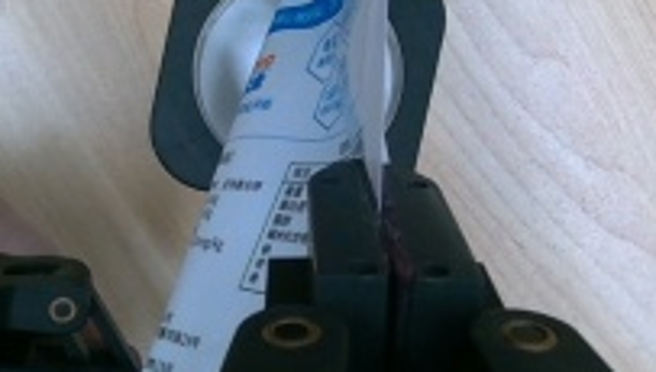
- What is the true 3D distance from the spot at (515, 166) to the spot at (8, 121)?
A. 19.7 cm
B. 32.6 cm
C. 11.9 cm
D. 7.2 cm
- A. 19.7 cm
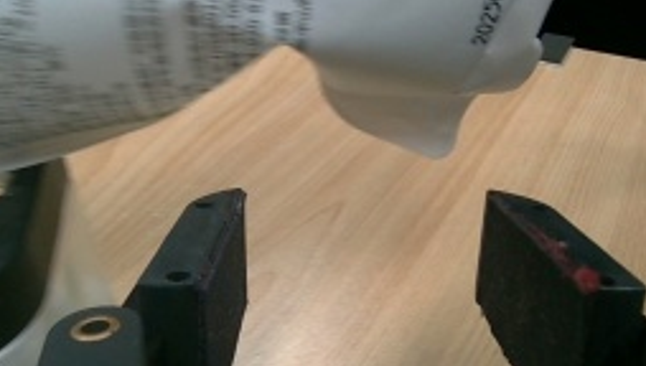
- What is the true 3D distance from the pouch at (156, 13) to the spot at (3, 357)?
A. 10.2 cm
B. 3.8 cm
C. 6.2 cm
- C. 6.2 cm
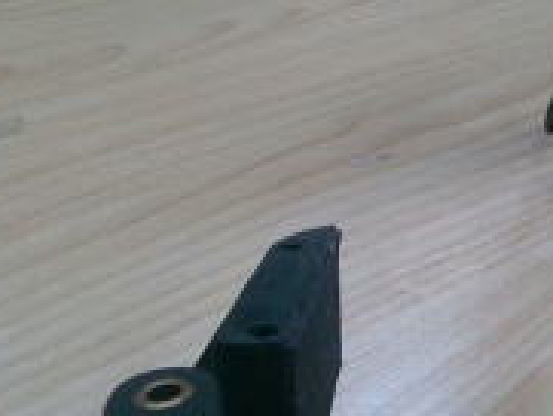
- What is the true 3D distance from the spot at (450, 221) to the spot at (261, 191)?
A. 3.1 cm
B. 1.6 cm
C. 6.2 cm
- C. 6.2 cm
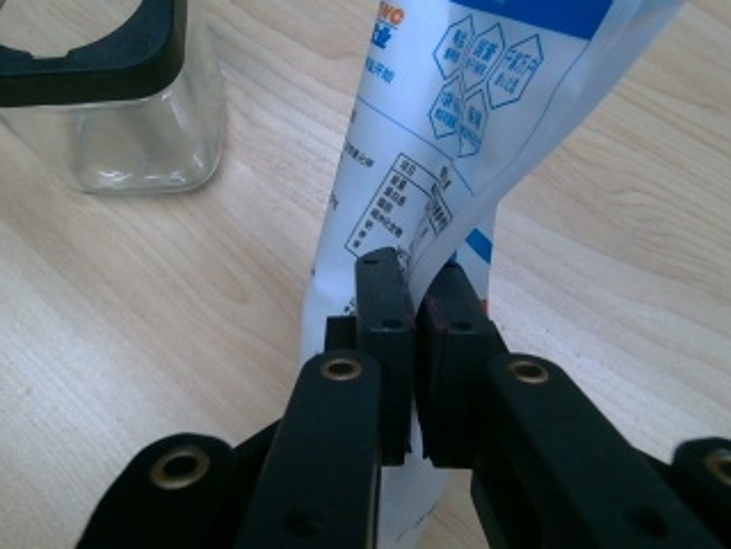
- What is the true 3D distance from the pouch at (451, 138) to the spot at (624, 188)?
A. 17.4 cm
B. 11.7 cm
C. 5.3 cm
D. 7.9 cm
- A. 17.4 cm
